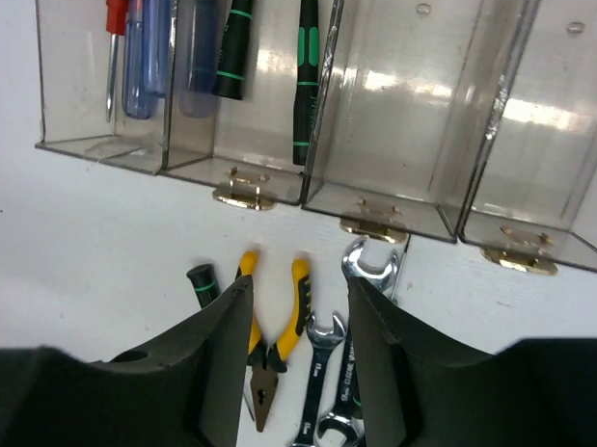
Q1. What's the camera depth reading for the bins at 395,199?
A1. 23.8 centimetres.

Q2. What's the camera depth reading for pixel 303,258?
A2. 27.2 centimetres.

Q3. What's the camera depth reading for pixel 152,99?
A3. 25.0 centimetres.

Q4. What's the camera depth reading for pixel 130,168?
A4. 20.7 centimetres.

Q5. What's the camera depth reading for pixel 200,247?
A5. 28.7 centimetres.

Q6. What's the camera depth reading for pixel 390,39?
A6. 22.1 centimetres.

